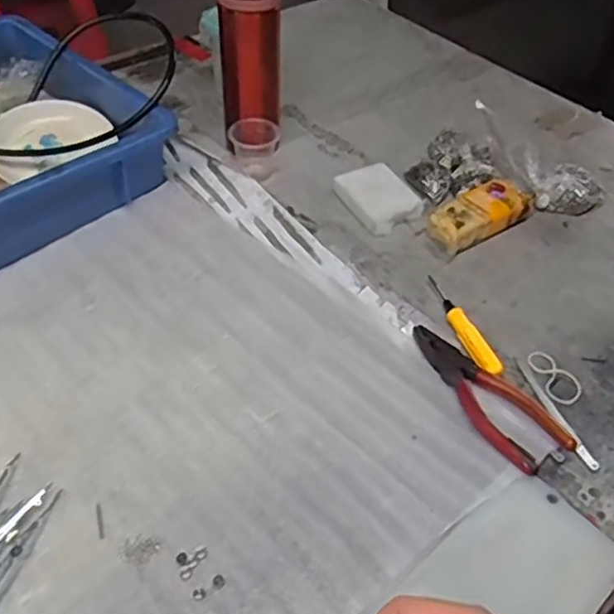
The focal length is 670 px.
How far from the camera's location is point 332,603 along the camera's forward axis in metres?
0.400

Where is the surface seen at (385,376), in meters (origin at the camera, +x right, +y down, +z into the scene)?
(0.060, 0.052, 0.509)

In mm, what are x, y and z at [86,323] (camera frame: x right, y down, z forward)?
(-174, 12, 545)

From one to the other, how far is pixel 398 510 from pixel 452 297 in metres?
0.204

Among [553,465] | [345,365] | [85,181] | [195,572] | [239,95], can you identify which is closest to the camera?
[195,572]

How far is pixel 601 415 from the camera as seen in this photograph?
0.489 m

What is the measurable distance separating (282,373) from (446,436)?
130 millimetres

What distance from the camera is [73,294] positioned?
563mm

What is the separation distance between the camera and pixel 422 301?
0.570 meters

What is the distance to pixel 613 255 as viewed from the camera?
23.87 inches

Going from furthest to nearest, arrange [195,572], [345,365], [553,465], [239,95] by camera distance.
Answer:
[239,95]
[345,365]
[553,465]
[195,572]

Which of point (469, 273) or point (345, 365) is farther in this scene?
point (469, 273)

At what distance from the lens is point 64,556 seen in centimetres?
42.3

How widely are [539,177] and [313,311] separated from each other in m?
0.282

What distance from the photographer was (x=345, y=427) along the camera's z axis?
48.0 centimetres

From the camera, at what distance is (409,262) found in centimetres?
60.7

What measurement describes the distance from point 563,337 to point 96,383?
369mm

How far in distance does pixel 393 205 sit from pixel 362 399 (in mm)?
214

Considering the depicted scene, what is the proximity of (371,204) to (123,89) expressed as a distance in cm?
26.5

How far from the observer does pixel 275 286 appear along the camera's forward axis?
57.9 centimetres

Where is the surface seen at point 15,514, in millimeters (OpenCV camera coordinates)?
(-179, 126, 436)

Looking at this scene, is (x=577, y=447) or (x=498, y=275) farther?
(x=498, y=275)

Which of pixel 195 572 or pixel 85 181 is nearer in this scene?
pixel 195 572
